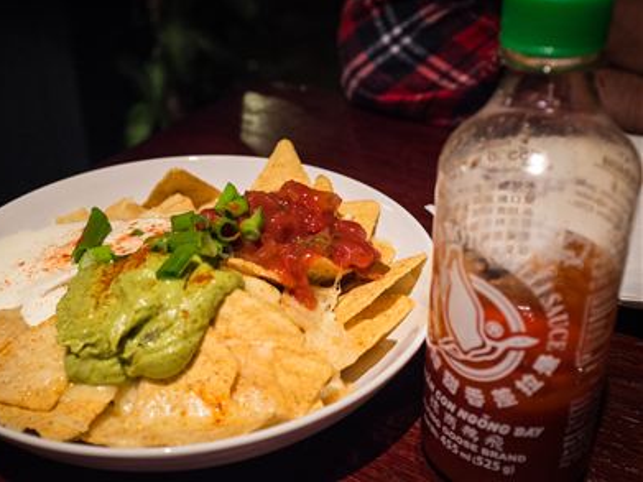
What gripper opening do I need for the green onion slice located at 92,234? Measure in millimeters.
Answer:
10 millimeters.
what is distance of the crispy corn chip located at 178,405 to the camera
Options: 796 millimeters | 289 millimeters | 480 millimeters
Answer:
480 millimeters
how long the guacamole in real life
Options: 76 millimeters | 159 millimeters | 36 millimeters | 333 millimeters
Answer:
76 millimeters
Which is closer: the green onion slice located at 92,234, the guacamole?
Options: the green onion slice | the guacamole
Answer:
the guacamole
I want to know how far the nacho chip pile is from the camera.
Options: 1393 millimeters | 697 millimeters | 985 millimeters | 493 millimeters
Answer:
493 millimeters
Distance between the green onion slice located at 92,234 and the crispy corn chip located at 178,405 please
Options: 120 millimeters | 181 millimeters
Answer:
120 millimeters
